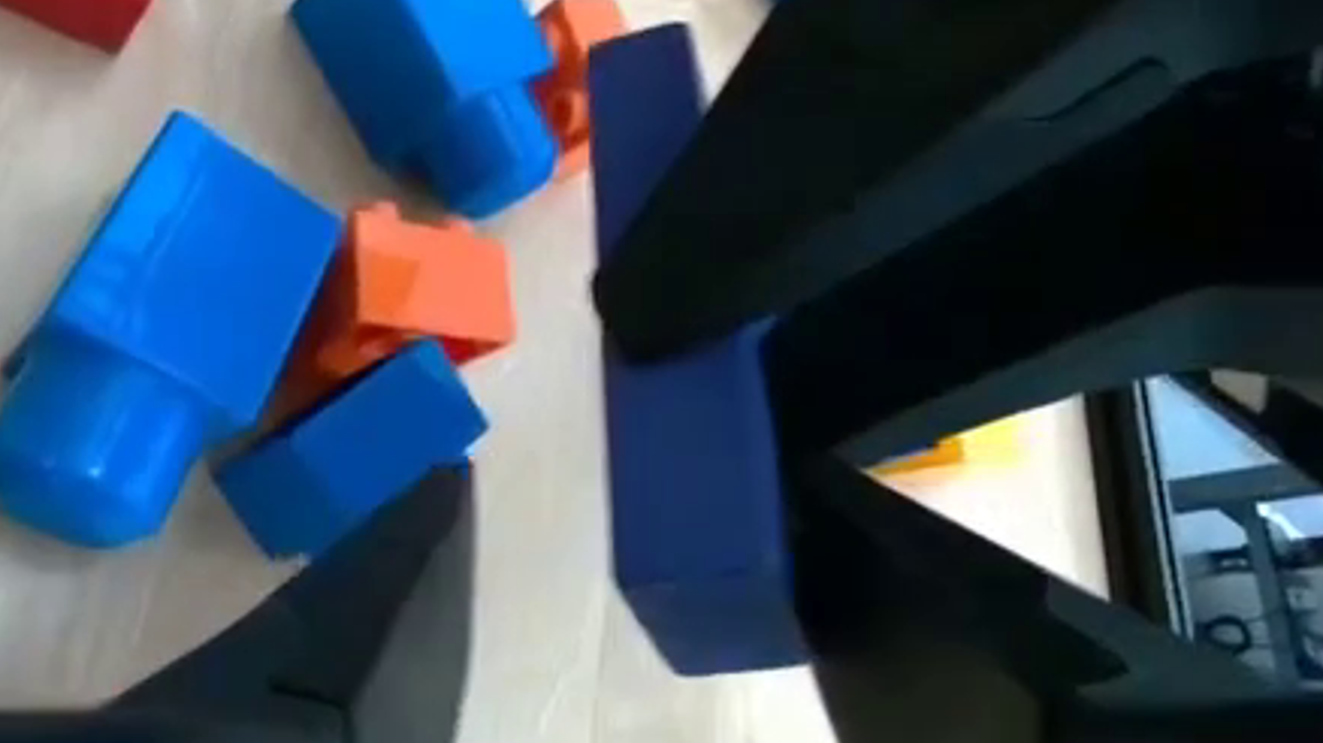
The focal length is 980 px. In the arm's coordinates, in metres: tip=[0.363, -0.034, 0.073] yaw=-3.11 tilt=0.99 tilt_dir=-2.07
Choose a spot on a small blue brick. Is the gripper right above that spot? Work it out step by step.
Small blue brick: pixel (400, 427)
Spot straight below the gripper: (616, 494)
Offset right in the image ~ 0.001 m
Offset up in the image ~ 0.022 m
Image right, in the arm's axes = (cos(yaw), sin(yaw)) = (cos(-3.11), sin(-3.11)) = (-1.000, -0.032)
Image up, in the arm's axes = (-sin(yaw), cos(yaw)) = (0.032, -1.000)
Move = offset right * image right + offset up * image up = 0.001 * (-1.000, -0.032) + 0.022 * (0.032, -1.000) = (0.000, -0.022) m
Goal = tip + move = (0.363, -0.034) + (0.000, -0.022) = (0.363, -0.056) m
Distance to move = sqrt(0.000**2 + (-0.022)**2) = 0.022 m
Lined up (within 0.02 m)? 0.022 >= 0.02, so no
